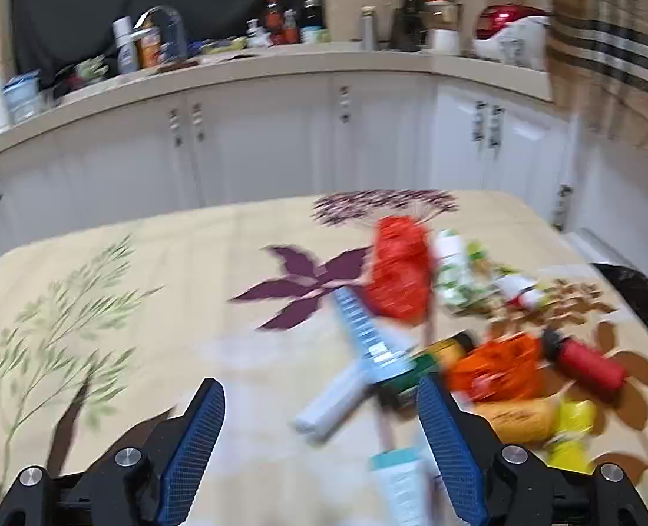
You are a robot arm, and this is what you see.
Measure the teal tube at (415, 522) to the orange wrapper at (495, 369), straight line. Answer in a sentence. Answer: The distance of the teal tube at (415, 522) from the orange wrapper at (495, 369) is about 9.2 cm.
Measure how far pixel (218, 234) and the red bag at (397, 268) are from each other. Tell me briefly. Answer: Straight-line distance, pixel (218, 234) to the red bag at (397, 268): 20.1 cm.
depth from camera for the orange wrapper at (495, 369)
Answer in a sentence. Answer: The estimated depth of the orange wrapper at (495, 369) from the camera is 17.6 cm.
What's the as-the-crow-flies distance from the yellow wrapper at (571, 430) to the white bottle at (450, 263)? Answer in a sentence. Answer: The yellow wrapper at (571, 430) and the white bottle at (450, 263) sit about 15.2 cm from each other.
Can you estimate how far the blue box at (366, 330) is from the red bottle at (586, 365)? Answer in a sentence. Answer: The Euclidean distance from the red bottle at (586, 365) to the blue box at (366, 330) measures 14.9 cm.
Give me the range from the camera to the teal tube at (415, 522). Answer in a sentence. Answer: The teal tube at (415, 522) is at a depth of 12.7 cm.
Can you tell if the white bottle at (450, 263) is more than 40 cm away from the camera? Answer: no
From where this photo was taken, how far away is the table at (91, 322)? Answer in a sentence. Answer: Along the camera's viewing axis, the table at (91, 322) is 25.8 cm out.
